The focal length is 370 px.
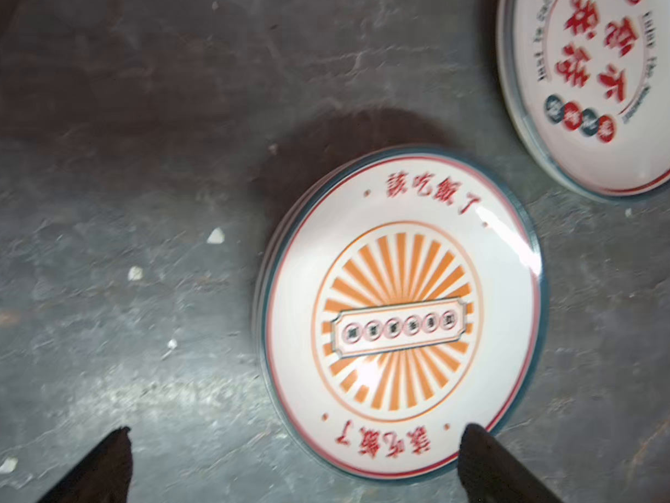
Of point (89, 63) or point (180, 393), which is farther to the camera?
point (180, 393)

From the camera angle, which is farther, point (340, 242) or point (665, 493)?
point (665, 493)

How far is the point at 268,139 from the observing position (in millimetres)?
215

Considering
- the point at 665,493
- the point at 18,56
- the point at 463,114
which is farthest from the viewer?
the point at 665,493

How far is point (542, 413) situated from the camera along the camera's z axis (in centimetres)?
31.6

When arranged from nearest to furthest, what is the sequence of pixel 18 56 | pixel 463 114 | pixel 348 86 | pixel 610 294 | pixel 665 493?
pixel 18 56 < pixel 348 86 < pixel 463 114 < pixel 610 294 < pixel 665 493

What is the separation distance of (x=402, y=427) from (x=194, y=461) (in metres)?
0.127

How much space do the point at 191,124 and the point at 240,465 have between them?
0.195 meters

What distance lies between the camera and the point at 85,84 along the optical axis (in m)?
0.178

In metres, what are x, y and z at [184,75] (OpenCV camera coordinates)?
(-0.084, -0.091, 0.195)

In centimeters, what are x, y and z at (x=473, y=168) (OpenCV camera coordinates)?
(7.7, -4.5, 22.0)

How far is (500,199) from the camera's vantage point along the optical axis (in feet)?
0.757

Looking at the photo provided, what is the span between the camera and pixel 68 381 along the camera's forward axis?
0.625 ft

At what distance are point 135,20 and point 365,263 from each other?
6.91 inches

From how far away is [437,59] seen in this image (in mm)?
250

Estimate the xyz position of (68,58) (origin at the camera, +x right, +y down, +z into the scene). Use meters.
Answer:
(-0.138, -0.093, 0.174)

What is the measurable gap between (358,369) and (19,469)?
19.2 cm

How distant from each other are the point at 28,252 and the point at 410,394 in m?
0.227

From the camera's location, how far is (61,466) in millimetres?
194

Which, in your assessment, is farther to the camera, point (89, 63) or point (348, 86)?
point (348, 86)

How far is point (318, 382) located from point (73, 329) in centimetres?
13.7

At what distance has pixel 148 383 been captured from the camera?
20.6 centimetres

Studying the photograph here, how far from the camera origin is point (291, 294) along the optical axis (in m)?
0.194
